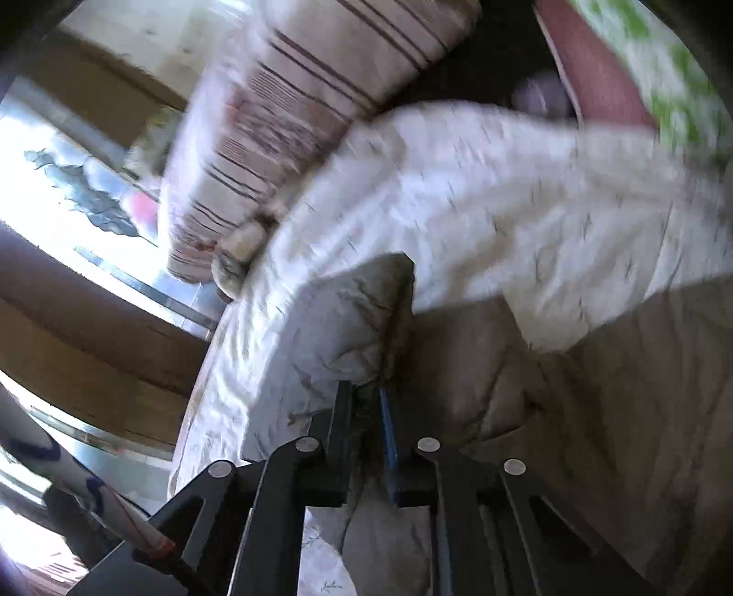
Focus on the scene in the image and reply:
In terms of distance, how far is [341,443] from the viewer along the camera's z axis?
0.086 metres

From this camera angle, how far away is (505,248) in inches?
7.22

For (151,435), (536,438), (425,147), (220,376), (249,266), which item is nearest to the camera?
(536,438)

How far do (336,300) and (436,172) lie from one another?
0.581ft

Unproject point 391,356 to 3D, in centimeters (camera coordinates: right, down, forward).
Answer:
(1.4, 1.9, 13.0)

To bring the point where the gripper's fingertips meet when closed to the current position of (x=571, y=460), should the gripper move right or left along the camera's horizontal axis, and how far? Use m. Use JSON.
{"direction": "right", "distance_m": 0.105}

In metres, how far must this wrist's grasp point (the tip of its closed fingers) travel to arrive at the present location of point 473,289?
0.111

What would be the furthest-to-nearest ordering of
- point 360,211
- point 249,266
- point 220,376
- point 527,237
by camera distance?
point 249,266
point 220,376
point 360,211
point 527,237

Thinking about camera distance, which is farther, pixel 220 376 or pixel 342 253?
pixel 220 376

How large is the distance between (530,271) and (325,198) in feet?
0.773

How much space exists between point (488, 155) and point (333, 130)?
0.176m

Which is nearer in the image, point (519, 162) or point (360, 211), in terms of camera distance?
point (519, 162)

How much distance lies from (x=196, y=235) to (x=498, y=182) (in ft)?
1.537

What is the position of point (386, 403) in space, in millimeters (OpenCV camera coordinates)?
(9, 33, 103)

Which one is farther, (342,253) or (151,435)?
(151,435)

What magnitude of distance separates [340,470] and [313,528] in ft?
0.549

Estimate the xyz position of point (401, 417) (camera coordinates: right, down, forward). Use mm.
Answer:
(14, 36, 94)

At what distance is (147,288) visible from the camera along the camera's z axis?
638mm

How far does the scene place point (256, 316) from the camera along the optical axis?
375 millimetres

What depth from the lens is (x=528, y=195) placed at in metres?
0.181

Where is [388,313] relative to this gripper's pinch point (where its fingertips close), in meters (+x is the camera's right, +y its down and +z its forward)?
(0.011, -0.037, 0.005)

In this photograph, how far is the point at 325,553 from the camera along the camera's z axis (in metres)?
0.161

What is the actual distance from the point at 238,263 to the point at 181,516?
0.399 metres

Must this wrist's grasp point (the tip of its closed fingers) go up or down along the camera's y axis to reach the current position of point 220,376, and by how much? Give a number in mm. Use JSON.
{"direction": "down", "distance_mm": 53}

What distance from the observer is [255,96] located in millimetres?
214

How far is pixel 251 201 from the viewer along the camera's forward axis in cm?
35.6

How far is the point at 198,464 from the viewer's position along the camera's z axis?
0.315 meters
